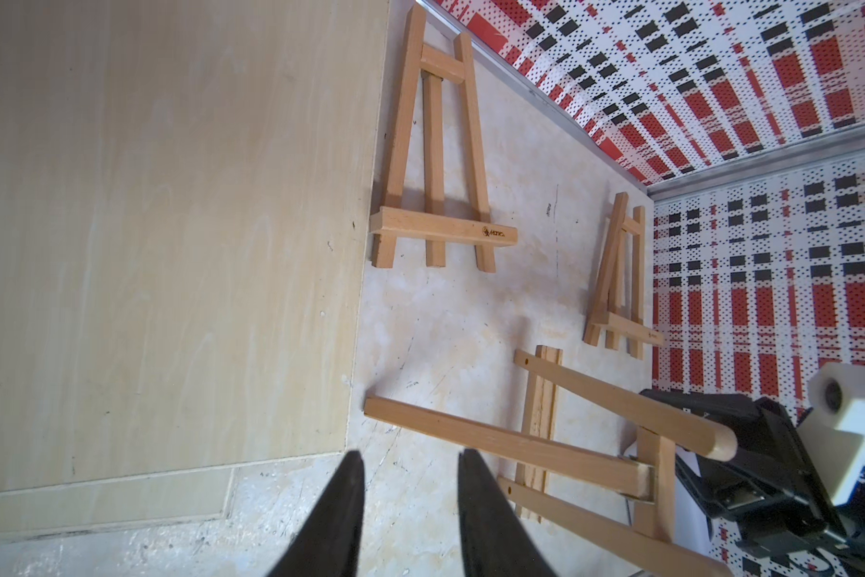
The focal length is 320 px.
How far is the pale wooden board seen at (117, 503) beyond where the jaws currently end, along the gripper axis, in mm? 71
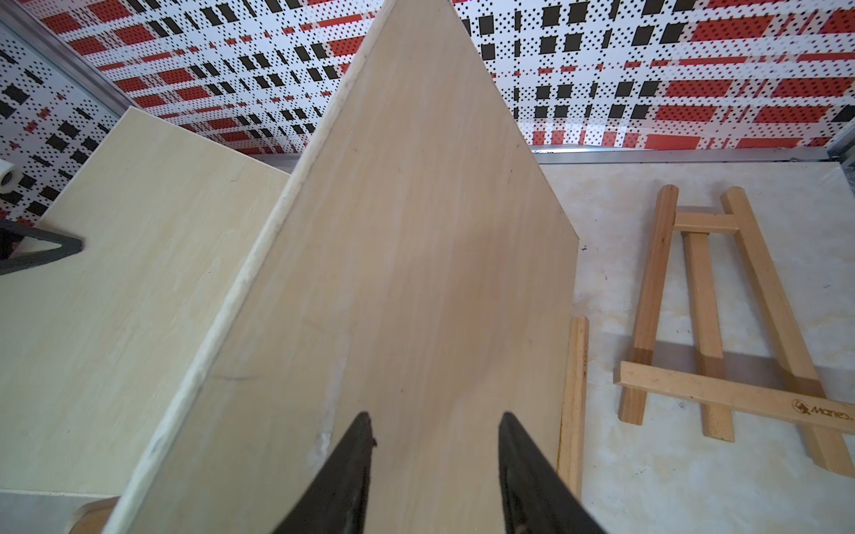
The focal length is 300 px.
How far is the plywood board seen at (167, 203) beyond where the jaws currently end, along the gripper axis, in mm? 172
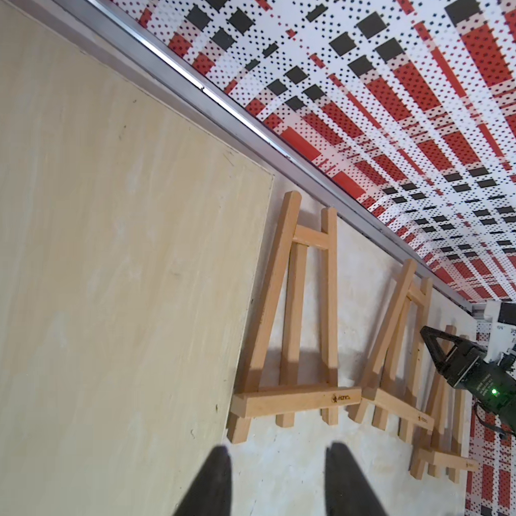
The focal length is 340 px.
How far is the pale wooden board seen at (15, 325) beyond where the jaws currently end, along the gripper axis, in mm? 146
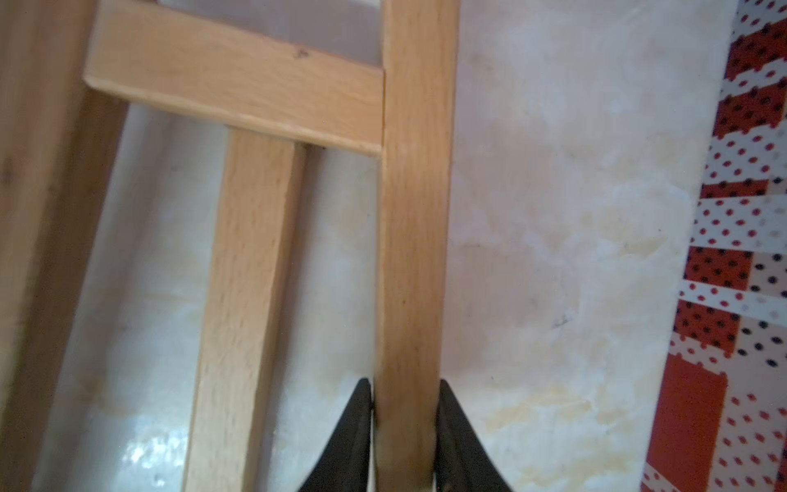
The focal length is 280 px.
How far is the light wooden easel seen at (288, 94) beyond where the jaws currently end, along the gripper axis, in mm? 13
